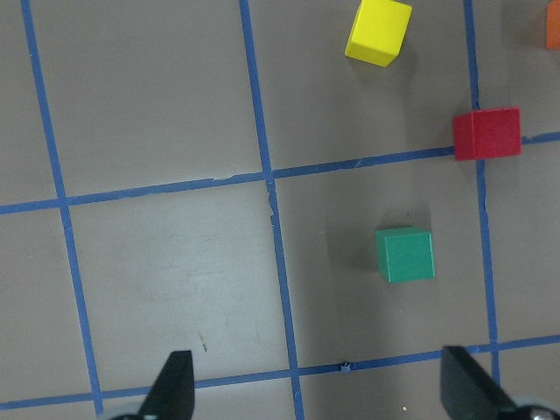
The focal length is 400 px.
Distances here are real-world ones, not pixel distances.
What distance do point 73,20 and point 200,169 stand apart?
0.206 m

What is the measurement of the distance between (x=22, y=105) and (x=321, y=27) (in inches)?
13.20

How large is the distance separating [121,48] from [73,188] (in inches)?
6.37

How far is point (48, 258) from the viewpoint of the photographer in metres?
0.456

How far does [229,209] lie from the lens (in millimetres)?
456

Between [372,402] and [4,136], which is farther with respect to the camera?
[372,402]

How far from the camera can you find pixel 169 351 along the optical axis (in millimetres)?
472

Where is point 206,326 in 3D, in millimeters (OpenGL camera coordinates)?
(-89, -137, -470)

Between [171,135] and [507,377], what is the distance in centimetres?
48.9

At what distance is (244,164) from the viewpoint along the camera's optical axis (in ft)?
1.480

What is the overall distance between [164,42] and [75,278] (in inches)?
11.07

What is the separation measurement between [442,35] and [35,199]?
1.588 ft

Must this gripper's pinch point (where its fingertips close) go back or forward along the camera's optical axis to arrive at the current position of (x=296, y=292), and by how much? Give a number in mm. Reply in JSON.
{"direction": "forward", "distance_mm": 308}

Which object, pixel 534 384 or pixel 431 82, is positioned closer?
pixel 431 82

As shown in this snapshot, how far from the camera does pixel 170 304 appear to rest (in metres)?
0.466

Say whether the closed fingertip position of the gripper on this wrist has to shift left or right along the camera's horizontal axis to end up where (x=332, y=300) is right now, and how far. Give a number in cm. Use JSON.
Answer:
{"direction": "right", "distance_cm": 4.5}

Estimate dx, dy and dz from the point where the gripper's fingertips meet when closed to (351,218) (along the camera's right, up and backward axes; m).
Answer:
(0.065, 0.048, -0.300)

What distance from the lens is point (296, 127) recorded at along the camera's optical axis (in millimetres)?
448

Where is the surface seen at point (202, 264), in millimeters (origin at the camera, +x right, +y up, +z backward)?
(-93, -63, -462)

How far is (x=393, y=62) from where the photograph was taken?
0.443 metres

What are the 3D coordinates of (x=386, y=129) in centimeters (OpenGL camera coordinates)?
(11.4, 8.8, -45.1)

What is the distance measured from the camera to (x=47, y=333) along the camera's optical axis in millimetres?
466

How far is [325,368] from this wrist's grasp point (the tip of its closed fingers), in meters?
0.347

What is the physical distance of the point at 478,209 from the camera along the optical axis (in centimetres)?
46.4

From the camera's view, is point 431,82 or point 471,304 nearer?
point 431,82
